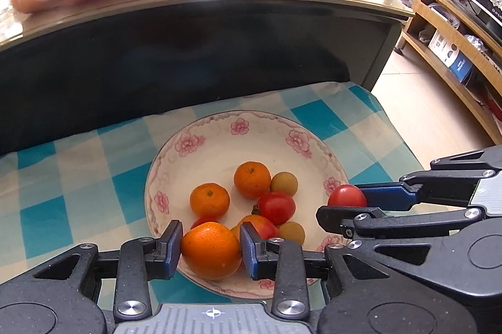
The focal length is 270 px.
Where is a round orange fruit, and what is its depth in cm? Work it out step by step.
Location: (210, 250)
Endpoints: (194, 227), (229, 275)
Span in the image = √((229 - 194)² + (275 - 227)²) = 59 px
Actual span ≈ 3.1 cm
Depth = focal length · actual span / span in the image = 270 · 3.1 / 59 = 14.2 cm
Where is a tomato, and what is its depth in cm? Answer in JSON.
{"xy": [345, 196], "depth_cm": 15.9}
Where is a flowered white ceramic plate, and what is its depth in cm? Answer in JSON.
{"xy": [206, 152], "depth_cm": 26.9}
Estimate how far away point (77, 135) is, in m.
0.286
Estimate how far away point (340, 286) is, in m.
0.070
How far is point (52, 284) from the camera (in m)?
0.064
